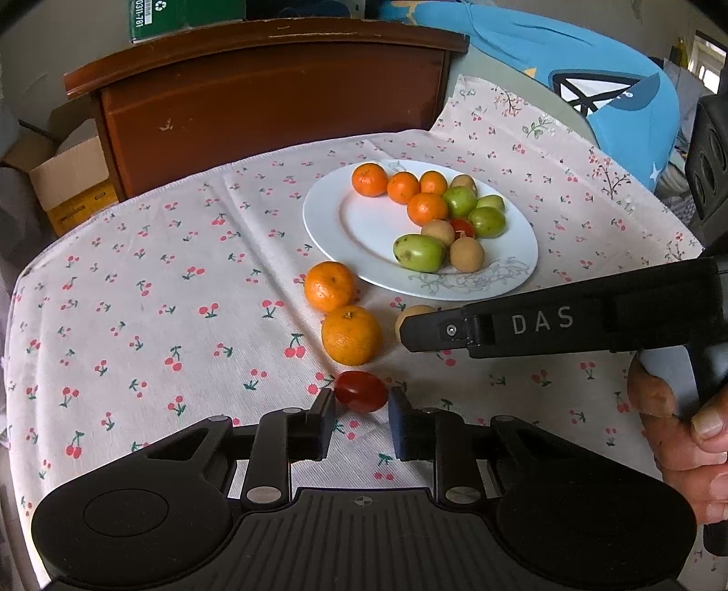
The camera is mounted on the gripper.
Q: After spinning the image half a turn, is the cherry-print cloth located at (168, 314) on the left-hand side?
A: no
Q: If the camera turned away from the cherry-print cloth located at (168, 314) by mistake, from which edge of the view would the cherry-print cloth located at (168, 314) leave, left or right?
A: left
